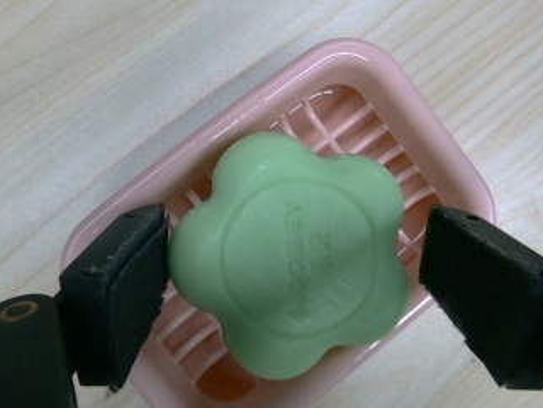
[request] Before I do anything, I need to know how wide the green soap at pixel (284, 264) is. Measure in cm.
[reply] I'd say 5.4 cm.
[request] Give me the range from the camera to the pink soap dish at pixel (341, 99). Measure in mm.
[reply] Around 125 mm.
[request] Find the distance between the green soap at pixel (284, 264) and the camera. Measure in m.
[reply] Around 0.087 m.
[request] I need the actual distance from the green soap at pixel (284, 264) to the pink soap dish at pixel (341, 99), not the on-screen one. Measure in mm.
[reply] I get 67 mm.
